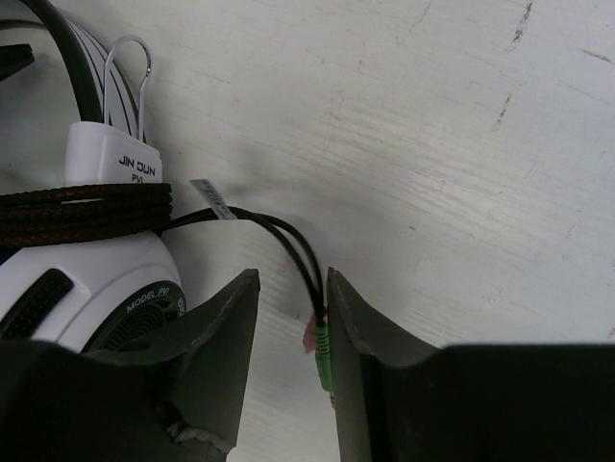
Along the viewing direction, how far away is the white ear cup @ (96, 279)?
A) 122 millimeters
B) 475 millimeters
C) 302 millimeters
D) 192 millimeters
A)

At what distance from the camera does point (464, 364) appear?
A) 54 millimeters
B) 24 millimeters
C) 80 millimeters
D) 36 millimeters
D)

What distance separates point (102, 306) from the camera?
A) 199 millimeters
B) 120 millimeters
B)

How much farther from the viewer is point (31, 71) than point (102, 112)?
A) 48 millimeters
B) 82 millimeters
A)

